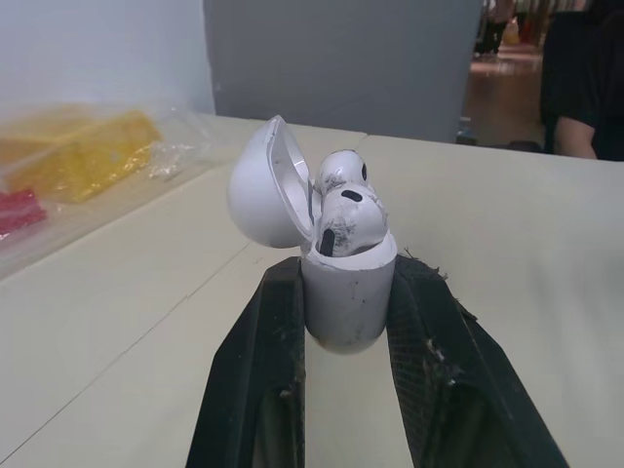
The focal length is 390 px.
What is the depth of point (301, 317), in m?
0.07
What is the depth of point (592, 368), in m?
0.23
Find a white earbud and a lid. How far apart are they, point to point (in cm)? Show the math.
White earbud: pixel (354, 218), depth ≈ 7.3 cm
Lid: pixel (269, 190), depth ≈ 7.4 cm
Offset across the image ≈ 1.7 cm
Depth offset = 7.4 - 7.3 = 0.1 cm
Distance = √(offset across the image² + depth offset²) = √(1.7² + 0.1²) = 1.7 cm
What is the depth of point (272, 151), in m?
0.08
